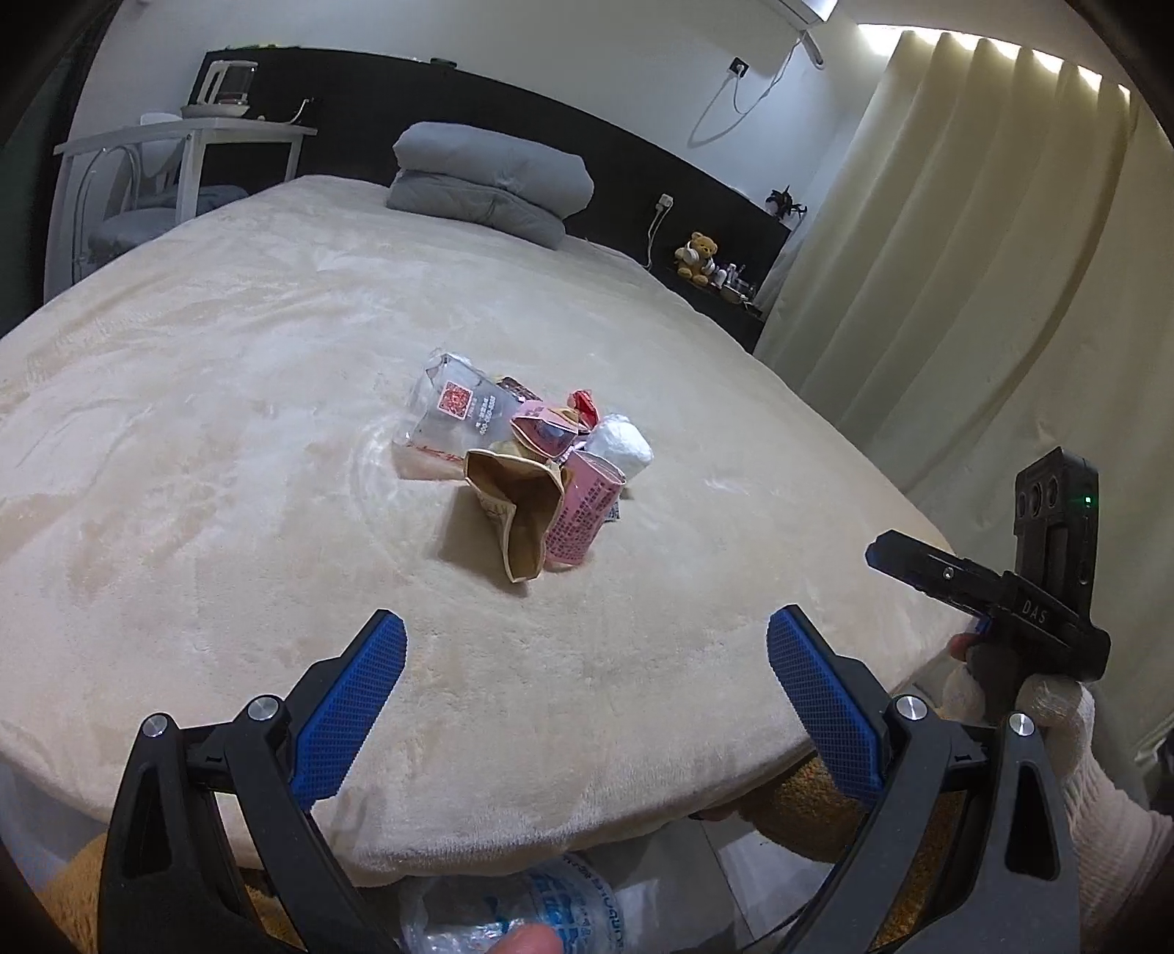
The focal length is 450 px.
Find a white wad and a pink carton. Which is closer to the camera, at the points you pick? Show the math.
White wad: pixel (621, 448), depth: about 33.5 cm
Pink carton: pixel (584, 514), depth: about 26.2 cm
Compare the depths: 26.2 < 33.5
Closer to the camera: pink carton
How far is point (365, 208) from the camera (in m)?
1.005
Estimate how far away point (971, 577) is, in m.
0.140
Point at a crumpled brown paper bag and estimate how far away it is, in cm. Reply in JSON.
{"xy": [518, 514], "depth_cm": 23.6}
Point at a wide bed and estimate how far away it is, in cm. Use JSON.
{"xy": [221, 412], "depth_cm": 23.5}
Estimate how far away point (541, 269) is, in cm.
97.1
